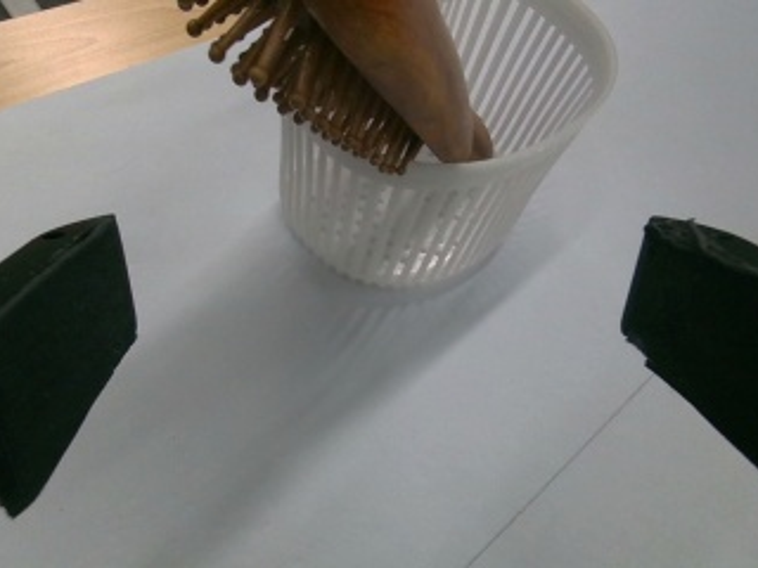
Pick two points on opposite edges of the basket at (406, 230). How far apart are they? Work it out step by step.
Real size ≈ 15.1 cm
Opposite edges: (310, 247), (601, 27)
Apparent size = √((601 − 310)² + (247 − 27)²) = 365 px
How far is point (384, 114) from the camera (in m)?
0.135
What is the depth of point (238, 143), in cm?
27.4
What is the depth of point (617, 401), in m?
0.231
